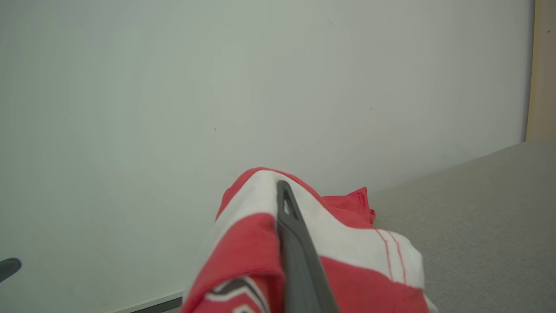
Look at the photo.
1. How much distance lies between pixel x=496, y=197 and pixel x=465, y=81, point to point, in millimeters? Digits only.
639
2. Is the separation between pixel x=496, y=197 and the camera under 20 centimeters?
nope
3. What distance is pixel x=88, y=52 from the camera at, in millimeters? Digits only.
545
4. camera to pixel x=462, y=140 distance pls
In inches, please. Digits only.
33.4
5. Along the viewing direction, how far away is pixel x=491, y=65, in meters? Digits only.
0.787
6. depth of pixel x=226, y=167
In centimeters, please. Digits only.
69.6
